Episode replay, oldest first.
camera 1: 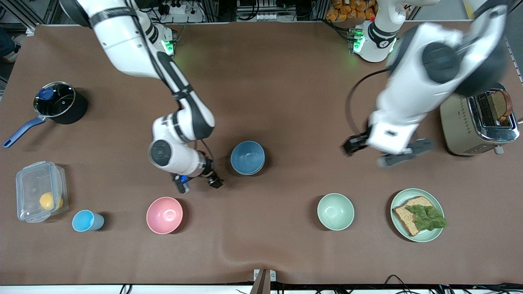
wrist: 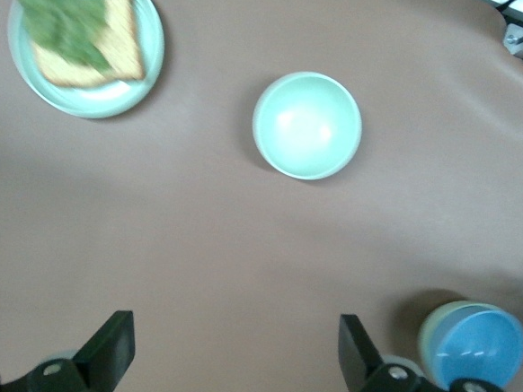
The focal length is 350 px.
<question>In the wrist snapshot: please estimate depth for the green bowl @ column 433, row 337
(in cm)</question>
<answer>46.8</answer>
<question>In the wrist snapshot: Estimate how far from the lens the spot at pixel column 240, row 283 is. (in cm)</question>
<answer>51.9</answer>
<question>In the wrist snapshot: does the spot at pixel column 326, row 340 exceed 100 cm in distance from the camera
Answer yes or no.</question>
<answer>No</answer>
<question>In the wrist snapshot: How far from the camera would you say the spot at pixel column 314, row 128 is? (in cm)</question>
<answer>49.5</answer>
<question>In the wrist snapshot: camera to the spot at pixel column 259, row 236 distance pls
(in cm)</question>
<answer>51.4</answer>
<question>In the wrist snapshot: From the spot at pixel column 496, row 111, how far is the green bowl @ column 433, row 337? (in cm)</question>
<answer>33.6</answer>
